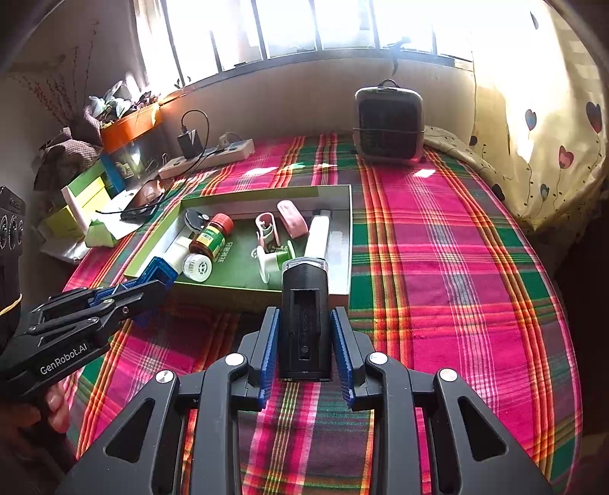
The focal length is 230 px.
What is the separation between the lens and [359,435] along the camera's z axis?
0.116 metres

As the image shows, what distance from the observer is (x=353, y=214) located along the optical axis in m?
0.276

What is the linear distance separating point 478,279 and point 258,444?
235 mm

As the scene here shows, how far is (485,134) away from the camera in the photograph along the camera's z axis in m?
0.371

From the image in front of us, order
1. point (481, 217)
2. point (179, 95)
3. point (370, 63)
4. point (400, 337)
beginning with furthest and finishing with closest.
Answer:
1. point (179, 95)
2. point (370, 63)
3. point (481, 217)
4. point (400, 337)

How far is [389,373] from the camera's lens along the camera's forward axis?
70 mm

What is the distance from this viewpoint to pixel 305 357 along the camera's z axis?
0.101 m

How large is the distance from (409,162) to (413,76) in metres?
0.275

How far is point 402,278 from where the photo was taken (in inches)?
7.85

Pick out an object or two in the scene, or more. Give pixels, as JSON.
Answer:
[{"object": "curtain", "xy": [552, 152]}]

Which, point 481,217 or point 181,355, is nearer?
point 181,355

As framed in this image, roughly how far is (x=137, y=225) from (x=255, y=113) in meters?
0.415

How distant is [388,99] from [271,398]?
39.9 cm

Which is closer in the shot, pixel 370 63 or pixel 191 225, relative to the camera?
pixel 191 225

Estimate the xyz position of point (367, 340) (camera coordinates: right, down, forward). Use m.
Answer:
(0.028, 0.036, 0.093)

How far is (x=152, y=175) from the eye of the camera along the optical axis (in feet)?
1.877

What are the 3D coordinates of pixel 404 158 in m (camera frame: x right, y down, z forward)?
(0.166, -0.159, 0.337)

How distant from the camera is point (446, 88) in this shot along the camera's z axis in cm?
37.2
